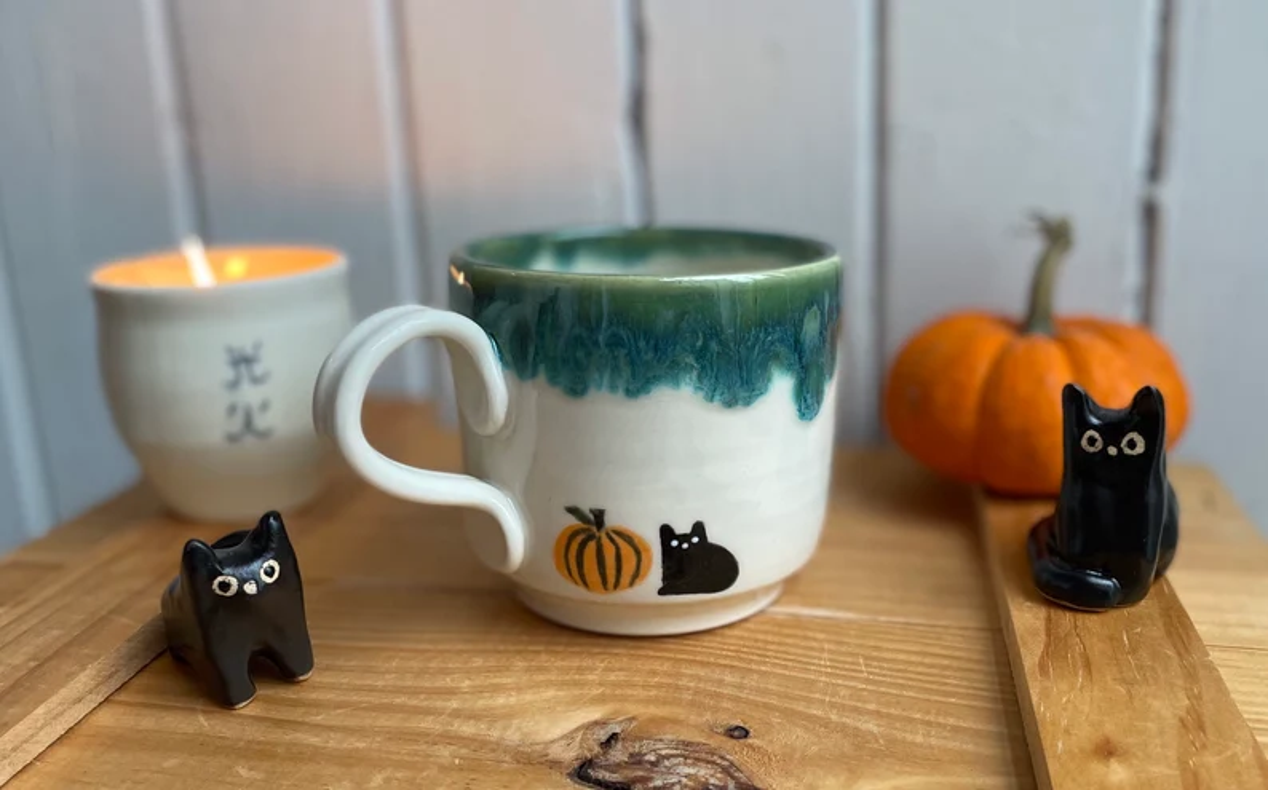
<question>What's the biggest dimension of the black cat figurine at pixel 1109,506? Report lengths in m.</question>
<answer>0.051 m</answer>
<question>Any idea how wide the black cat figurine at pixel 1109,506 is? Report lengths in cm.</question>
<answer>2.7 cm</answer>
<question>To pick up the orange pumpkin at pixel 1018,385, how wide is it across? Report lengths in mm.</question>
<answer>75 mm</answer>
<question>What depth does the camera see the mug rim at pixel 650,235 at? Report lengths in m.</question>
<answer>0.445 m</answer>
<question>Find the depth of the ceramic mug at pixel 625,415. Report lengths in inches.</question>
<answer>14.3 in</answer>
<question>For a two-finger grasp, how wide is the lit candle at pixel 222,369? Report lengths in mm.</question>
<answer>72 mm</answer>
